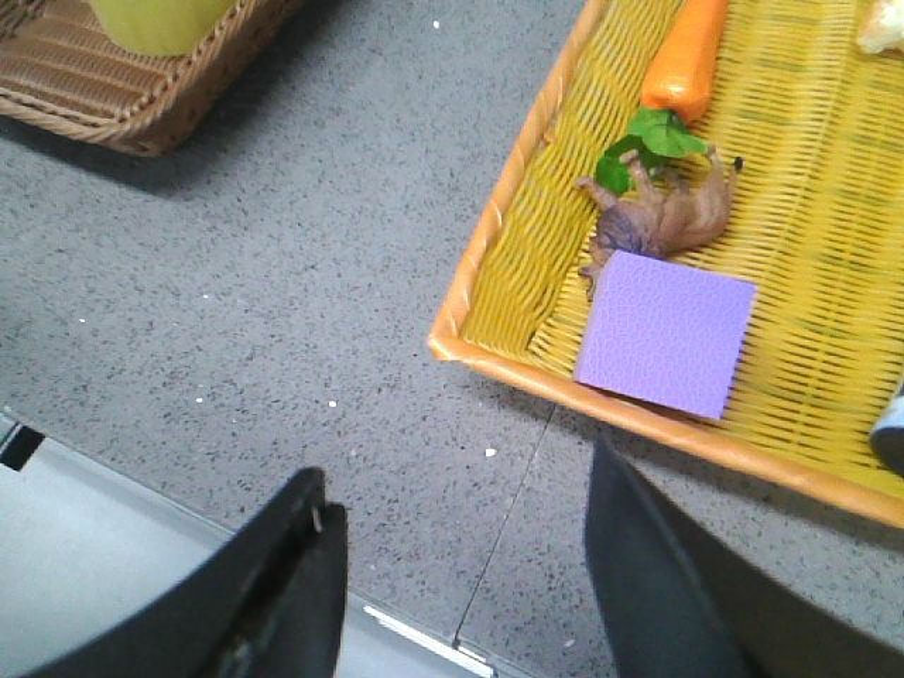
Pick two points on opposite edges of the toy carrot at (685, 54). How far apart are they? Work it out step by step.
True size ~ 3.3 cm
Edge pixels: (662, 46), (715, 64)
Apparent size = sqrt((715 - 662)**2 + (64 - 46)**2) = 56 px
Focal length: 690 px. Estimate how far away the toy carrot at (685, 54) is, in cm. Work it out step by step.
Distance = focal length * true size / apparent size = 690 * 3.3 / 56 = 40.7 cm
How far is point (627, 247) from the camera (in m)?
0.358
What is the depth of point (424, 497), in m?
0.343
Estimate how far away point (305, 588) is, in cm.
9.4
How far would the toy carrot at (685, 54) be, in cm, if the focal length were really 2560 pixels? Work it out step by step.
Distance = focal length * true size / apparent size = 2560 * 3.3 / 56 = 150.9 cm
